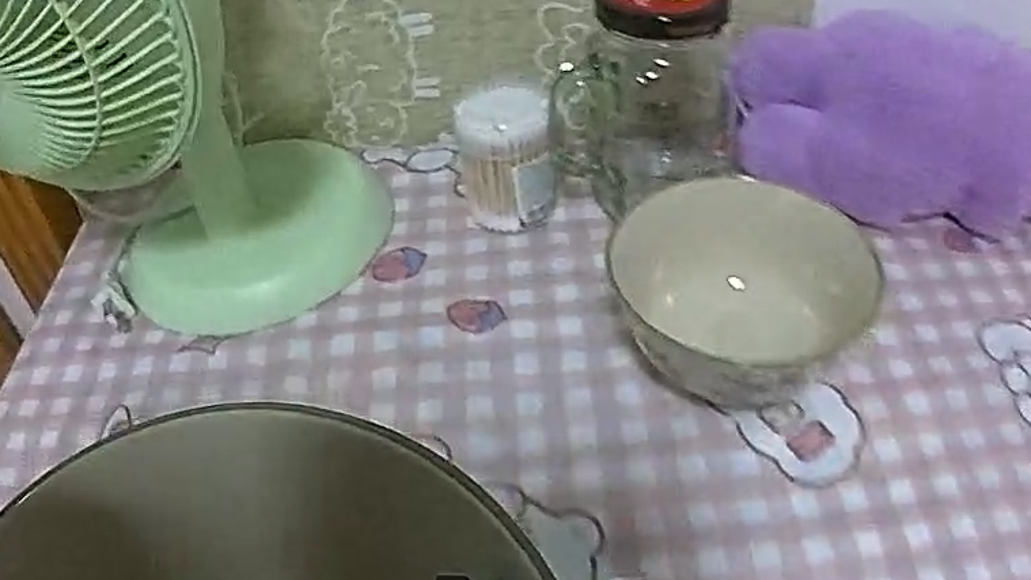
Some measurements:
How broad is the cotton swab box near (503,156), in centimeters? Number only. 5.4
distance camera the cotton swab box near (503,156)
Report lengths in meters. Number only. 0.447
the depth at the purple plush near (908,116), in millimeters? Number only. 432
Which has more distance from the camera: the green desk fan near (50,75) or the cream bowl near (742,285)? cream bowl
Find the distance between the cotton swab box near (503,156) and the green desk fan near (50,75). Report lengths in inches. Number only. 9.7
